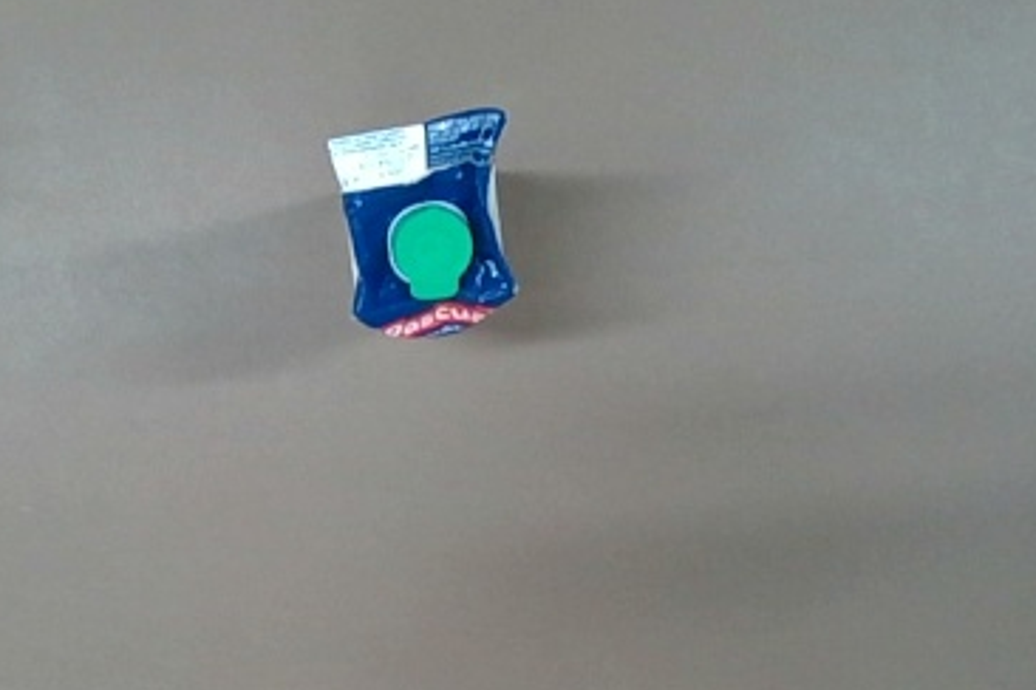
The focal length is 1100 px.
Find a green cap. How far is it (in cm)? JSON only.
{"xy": [428, 236], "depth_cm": 42.1}
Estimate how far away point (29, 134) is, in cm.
60.0
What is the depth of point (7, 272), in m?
0.61
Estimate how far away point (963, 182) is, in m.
0.60
